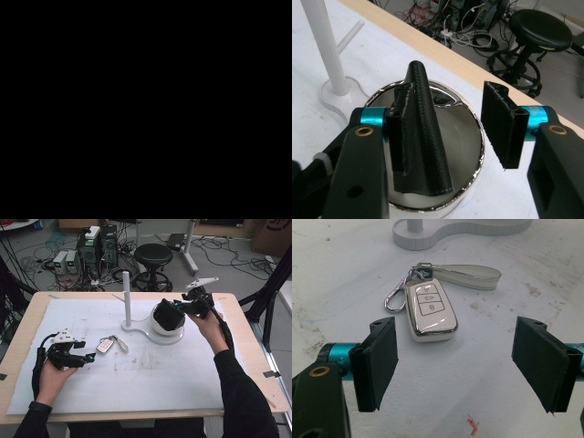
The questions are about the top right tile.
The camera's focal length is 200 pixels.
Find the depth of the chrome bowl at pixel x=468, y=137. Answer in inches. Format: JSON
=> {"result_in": 7.7}
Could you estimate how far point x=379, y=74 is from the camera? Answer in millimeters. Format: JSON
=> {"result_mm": 339}
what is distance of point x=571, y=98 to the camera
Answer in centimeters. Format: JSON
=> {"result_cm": 133.6}
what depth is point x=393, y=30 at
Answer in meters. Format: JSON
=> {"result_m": 0.431}
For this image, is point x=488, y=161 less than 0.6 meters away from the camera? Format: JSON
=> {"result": true}
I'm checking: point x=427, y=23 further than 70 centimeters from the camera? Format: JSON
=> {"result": true}
